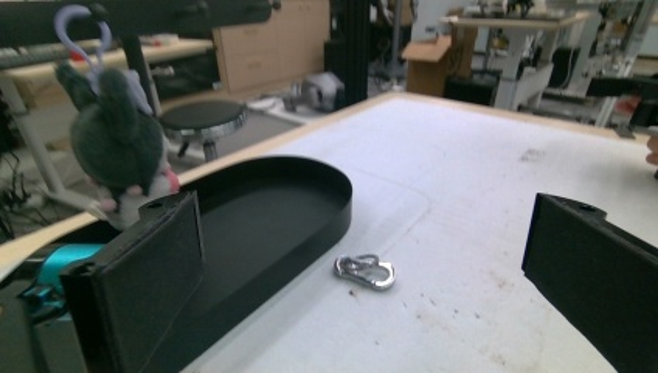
For the dark plush keychain toy seen at (117, 143) versus the black oval tray seen at (256, 218), the deeper object is the black oval tray.
The distance between the camera and the small metal carabiner clip seen at (365, 272) comes out to 0.262 m.
For the surface at (16, 87) versus the surface at (335, 240), the deeper object is the surface at (16, 87).
The depth of the surface at (412, 171) is 0.419 m.
Of the surface at (332, 98) and the surface at (55, 90), the more distant from the viewpoint is the surface at (332, 98).
Relative to the camera, the surface at (405, 336) sits at a depth of 0.220 m.
